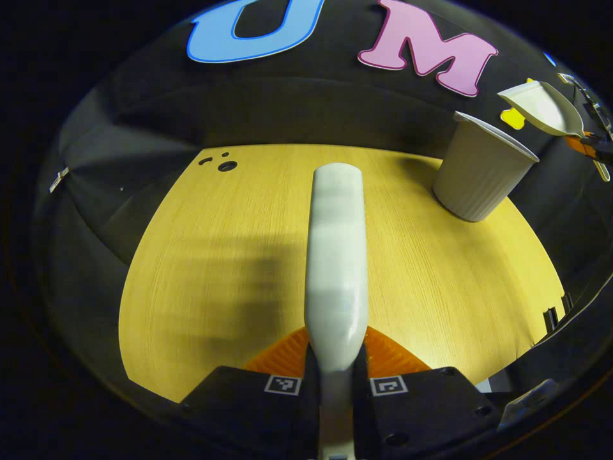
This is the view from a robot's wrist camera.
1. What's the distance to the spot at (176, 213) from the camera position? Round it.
About 36 cm
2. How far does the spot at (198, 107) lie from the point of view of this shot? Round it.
About 38 cm
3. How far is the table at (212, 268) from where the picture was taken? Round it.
About 28 cm
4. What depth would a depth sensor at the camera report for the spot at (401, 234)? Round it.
About 34 cm
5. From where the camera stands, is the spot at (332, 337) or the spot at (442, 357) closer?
The spot at (332, 337)
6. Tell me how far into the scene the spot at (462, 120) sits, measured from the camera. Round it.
About 26 cm
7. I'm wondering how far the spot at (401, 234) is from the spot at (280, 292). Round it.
About 24 cm
